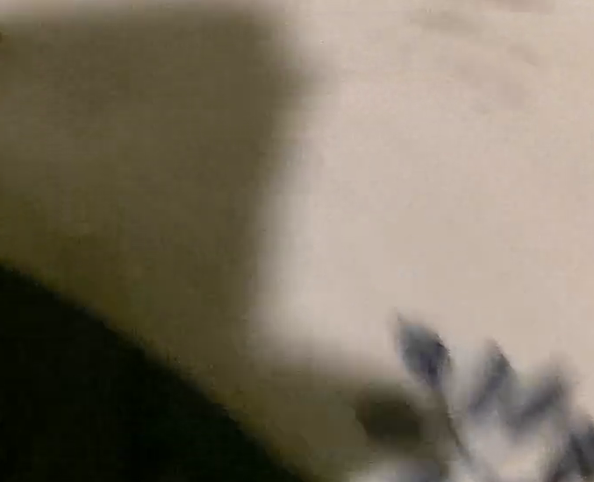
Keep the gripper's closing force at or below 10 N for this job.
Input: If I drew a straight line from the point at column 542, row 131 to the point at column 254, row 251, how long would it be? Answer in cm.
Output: 9.4 cm.
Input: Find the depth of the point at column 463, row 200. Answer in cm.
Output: 14.8 cm.
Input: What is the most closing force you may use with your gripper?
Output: I may use at most 10 N of closing force.
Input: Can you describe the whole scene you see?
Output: The view is blurry and mostly filled by a pale beige surface with a broad shadow over its left side. A very dark area fills the lower left corner. Blue-grey leaf-like shapes appear at the lower right, next to a small dark spot.
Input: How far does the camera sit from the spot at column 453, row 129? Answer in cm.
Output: 14.7 cm.
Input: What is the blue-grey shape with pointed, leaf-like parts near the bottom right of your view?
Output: It looks like a blurry leafy sprig, possibly a printed pattern, but I can't tell exactly what it is on.
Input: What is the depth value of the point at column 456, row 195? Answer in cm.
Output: 14.7 cm.
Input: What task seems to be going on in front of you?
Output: I can't tell what task is going on, because the view is blurry and shows no clear object being handled.
